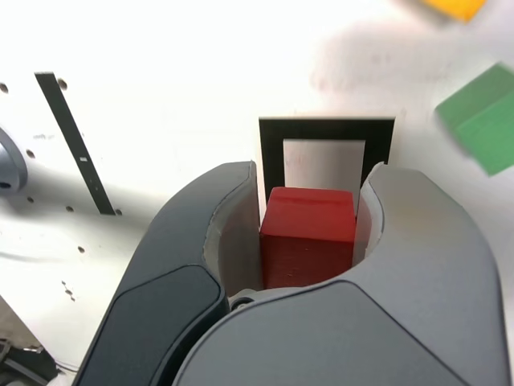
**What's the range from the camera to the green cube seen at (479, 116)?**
7 inches

